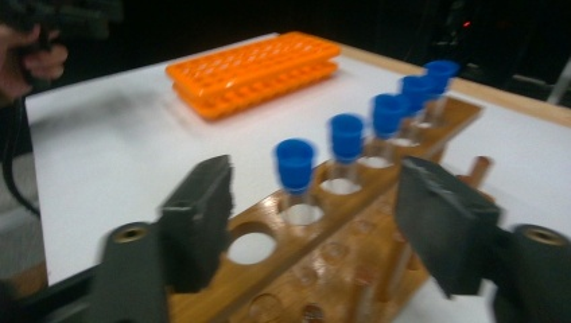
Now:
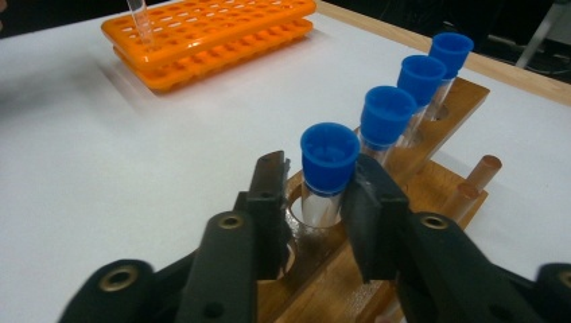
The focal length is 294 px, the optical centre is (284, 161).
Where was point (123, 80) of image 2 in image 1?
[180, 111]
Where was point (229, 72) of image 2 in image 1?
[266, 104]
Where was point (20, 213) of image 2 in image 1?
[103, 208]
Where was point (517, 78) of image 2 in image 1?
[532, 109]
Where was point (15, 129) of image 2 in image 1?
[97, 148]
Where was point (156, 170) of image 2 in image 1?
hidden
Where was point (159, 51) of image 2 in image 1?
[210, 87]
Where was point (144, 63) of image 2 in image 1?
[198, 96]
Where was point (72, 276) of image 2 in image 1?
hidden
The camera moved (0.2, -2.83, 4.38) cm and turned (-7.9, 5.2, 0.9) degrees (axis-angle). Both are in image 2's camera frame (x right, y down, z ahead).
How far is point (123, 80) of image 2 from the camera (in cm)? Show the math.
In image 1: (180, 111)
Lens distortion: small
With the camera's turn undone = (180, 111) rotated by (7.9, -5.2, -0.9) degrees = (143, 67)
Disparity in x = 143 - 123 = 20 px
Pixels from centre = 143 - 284 = -141 px
Depth = (focal length * move right - pixels from centre * move ahead) / disparity = (294 * 0.2 - (-141) * 4.38) / 20 = (58.8 - (-617.58)) / 20 = 676.38 / 20 = 33.8 cm
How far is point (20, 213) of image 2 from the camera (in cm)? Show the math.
In image 1: (103, 208)
Lens distortion: small
With the camera's turn undone = (103, 208) rotated by (7.9, -5.2, -0.9) degrees = (67, 172)
Disparity in x = 67 - 20 = 47 px
Pixels from centre = 67 - 284 = -217 px
Depth = (focal length * move right - pixels from centre * move ahead) / disparity = (294 * 0.2 - (-217) * 4.38) / 47 = (58.8 - (-950.46)) / 47 = 1009.26 / 47 = 21.5 cm
